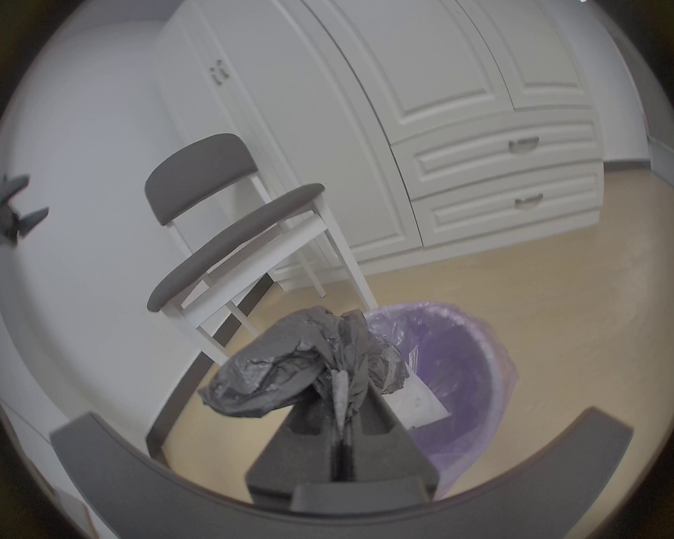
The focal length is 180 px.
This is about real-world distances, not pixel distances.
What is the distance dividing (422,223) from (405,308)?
0.443 metres

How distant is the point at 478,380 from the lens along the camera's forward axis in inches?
5.62

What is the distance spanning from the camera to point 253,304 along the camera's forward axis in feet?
3.560

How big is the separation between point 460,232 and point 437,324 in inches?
19.27

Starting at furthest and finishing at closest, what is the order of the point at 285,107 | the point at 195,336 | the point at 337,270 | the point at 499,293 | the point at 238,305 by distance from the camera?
the point at 238,305 → the point at 337,270 → the point at 285,107 → the point at 499,293 → the point at 195,336

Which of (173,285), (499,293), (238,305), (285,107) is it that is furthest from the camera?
(238,305)

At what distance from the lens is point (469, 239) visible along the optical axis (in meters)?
0.558

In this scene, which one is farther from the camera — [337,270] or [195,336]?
[337,270]

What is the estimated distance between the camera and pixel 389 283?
690 millimetres

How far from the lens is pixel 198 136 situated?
0.584 meters

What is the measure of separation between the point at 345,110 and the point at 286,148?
0.239 meters

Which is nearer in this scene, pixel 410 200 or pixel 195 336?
pixel 195 336

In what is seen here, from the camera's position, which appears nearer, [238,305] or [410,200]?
[410,200]

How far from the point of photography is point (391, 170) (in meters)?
0.507

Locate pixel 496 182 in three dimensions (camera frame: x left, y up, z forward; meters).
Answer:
(-0.487, 0.265, 0.410)

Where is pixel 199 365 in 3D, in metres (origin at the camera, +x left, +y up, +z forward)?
(0.701, -0.484, 0.719)

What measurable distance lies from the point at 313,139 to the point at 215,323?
98.5 centimetres

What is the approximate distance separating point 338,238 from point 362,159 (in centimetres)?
31.5

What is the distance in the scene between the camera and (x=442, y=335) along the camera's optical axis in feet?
0.682

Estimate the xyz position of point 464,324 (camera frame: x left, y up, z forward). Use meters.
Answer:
(-0.149, -0.064, 0.181)

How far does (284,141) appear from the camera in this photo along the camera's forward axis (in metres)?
0.538

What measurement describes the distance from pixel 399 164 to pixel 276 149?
0.430 meters

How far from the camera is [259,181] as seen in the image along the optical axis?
0.598 meters
